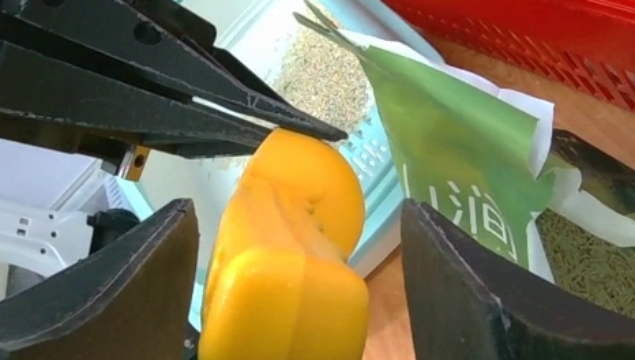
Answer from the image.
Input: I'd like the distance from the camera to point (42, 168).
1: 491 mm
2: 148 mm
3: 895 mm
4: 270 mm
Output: 3: 895 mm
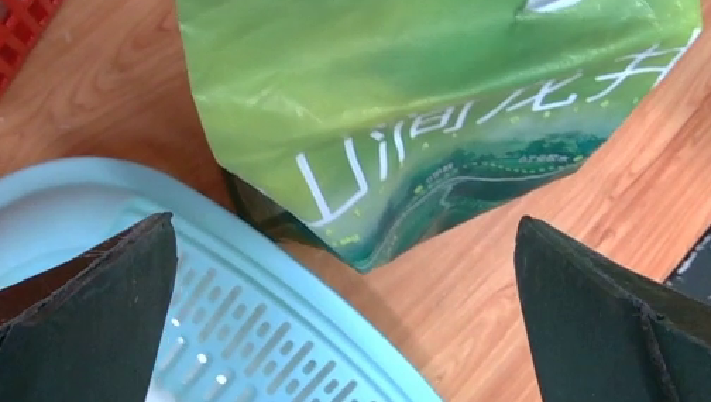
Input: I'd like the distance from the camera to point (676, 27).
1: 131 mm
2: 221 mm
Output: 2: 221 mm
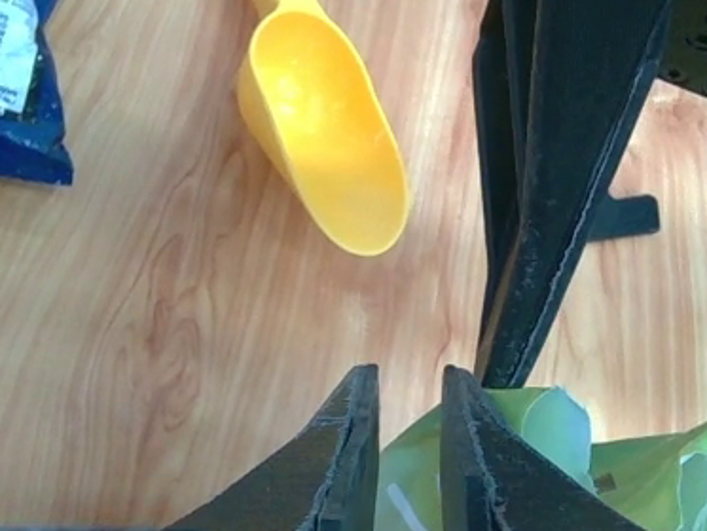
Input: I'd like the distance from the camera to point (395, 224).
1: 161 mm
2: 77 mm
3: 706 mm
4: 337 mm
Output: 4: 337 mm
